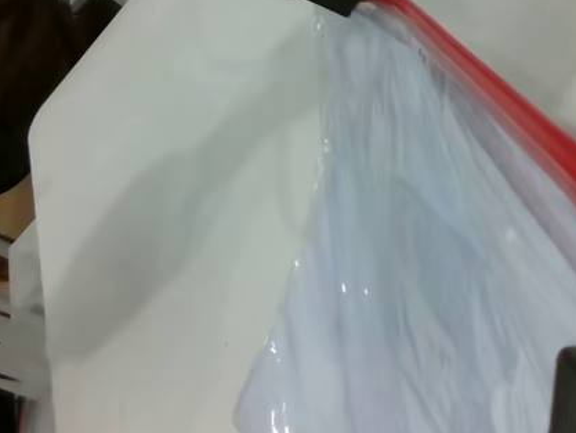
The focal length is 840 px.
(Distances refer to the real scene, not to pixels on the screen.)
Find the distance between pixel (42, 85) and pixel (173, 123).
I'd say 124.9 cm.
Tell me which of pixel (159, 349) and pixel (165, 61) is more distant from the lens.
Pixel (165, 61) sits farther back.
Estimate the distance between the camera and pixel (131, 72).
68.1 cm.
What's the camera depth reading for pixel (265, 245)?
46.1 cm.
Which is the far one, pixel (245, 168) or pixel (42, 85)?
Pixel (42, 85) sits farther back.
